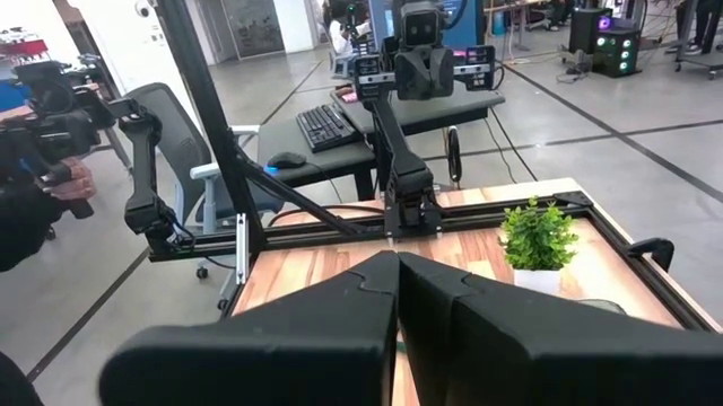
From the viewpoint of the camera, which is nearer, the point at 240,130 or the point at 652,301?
the point at 652,301

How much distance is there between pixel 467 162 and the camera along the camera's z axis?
3010 mm

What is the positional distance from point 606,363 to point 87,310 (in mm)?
2632

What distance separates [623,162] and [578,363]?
3226mm

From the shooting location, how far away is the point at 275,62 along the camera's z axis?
5.364 meters

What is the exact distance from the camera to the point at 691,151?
2628 mm

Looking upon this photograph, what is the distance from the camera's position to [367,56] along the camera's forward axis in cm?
49.4

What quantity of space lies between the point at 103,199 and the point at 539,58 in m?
5.728

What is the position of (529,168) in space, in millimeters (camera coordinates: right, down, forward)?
(1270, -278, 2782)

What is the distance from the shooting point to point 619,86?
13.037 feet

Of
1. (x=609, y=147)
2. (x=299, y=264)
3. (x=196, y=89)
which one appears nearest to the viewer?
(x=196, y=89)

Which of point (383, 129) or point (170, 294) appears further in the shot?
point (170, 294)

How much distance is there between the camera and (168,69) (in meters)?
3.912

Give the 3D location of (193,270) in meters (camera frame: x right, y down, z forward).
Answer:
(-1.032, 0.399, 2.247)

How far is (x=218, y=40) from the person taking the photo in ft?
17.361

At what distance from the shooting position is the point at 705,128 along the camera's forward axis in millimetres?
2887

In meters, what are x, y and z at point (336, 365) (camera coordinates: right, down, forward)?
(-0.003, 0.017, 0.039)

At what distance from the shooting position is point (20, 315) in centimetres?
212.2

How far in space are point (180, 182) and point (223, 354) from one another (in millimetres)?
1803

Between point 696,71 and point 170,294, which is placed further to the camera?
point 696,71

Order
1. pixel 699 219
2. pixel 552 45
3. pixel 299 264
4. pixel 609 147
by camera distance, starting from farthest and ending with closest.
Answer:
1. pixel 552 45
2. pixel 609 147
3. pixel 699 219
4. pixel 299 264

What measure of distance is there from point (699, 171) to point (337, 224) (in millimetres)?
2781

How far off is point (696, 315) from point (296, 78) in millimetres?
4884
